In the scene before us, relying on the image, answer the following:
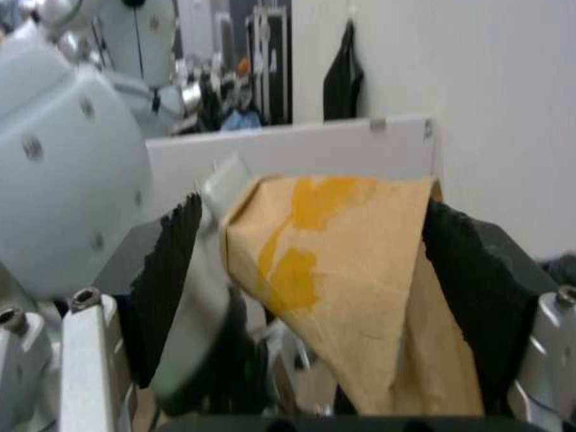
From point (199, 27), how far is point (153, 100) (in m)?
2.445

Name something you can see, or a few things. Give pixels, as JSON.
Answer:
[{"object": "brown paper bag", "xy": [341, 258]}]

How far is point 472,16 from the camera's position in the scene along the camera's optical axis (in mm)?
720

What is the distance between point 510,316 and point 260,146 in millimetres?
664

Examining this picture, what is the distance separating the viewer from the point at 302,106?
1906 millimetres

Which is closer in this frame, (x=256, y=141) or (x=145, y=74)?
(x=256, y=141)

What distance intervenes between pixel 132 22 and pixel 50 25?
257mm

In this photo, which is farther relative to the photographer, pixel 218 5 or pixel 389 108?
pixel 218 5

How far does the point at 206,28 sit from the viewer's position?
3.130m

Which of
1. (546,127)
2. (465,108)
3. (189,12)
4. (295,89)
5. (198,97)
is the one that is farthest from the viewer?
(189,12)

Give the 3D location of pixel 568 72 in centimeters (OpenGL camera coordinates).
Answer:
(49.5, 19.1, -55.1)

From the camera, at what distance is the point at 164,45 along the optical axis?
1.129 m

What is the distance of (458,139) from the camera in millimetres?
789

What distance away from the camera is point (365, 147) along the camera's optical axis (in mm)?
802

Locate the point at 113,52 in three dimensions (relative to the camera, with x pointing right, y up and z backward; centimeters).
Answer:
(-60.0, 42.4, -105.7)

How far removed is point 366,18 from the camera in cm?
113.0

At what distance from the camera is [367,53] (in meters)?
1.140

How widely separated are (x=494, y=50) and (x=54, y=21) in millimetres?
1128
